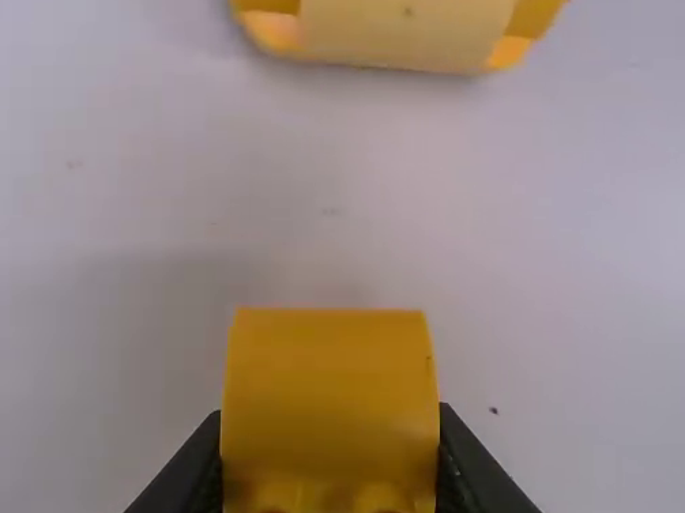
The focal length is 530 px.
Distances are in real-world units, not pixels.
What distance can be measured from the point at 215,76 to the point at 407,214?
0.166 feet

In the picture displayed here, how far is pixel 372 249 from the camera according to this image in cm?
12.0

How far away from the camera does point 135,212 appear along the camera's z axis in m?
0.113

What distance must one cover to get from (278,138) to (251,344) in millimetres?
50

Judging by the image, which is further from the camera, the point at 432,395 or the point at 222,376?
the point at 222,376

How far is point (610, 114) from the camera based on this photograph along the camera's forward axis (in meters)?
0.119

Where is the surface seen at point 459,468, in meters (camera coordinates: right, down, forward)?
(0.015, 0.028, 0.070)

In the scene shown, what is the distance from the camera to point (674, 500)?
0.140m

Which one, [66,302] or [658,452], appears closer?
[66,302]

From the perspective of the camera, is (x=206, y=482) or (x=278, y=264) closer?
(x=206, y=482)

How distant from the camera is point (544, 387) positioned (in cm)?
13.0

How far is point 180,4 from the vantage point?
0.348ft

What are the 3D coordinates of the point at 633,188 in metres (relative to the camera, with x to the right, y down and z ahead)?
(0.067, -0.016, 0.123)

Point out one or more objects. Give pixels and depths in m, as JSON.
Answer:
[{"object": "small yellow block", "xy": [327, 389], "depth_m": 0.078}]

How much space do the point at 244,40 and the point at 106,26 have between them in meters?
0.028

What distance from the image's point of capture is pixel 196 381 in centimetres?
12.2

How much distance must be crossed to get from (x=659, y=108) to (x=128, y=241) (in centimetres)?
12.2

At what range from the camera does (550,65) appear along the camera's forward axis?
116mm
